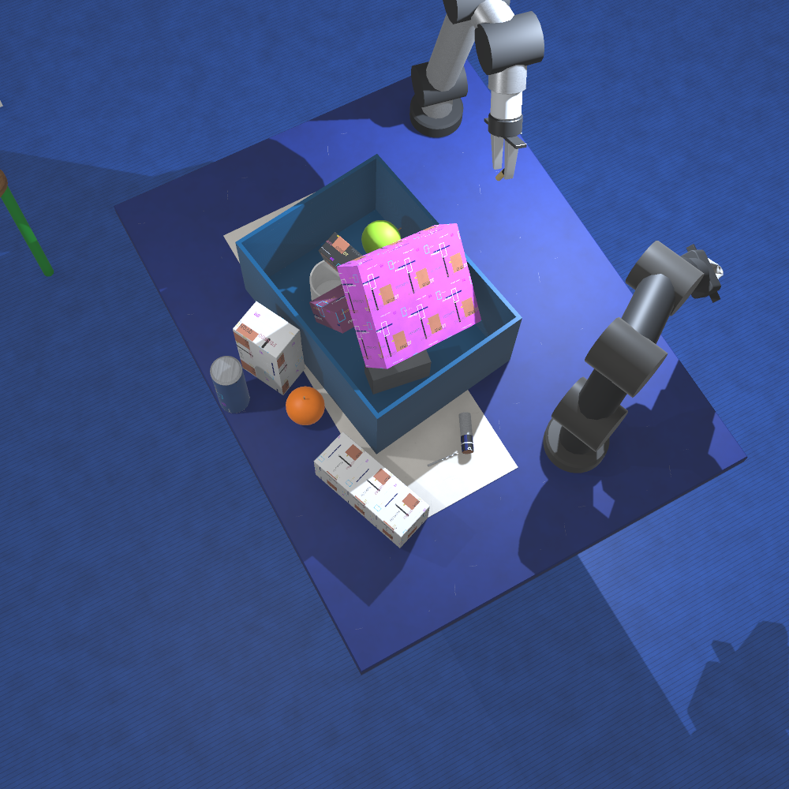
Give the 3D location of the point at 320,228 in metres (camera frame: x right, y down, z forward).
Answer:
(-0.134, -0.302, 2.018)

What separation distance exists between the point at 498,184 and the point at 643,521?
1108mm

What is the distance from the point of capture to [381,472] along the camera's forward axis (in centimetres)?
183.1

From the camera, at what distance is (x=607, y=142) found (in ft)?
10.76

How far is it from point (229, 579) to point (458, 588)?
1.07 metres

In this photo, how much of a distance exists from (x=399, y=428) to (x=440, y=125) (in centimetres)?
63.5

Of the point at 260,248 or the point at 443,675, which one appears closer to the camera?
the point at 260,248

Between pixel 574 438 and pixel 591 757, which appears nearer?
pixel 574 438

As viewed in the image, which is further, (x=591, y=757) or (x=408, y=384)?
(x=591, y=757)

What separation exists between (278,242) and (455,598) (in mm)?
690

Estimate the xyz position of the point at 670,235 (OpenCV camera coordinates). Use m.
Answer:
(0.787, -0.454, 3.164)

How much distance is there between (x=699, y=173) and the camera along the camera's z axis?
3247 millimetres

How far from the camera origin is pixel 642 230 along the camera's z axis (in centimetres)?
316.8

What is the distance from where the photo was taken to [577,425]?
1773 mm

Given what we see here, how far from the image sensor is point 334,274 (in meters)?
2.02

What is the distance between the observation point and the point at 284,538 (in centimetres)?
280.3

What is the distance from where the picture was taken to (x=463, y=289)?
1.86 m
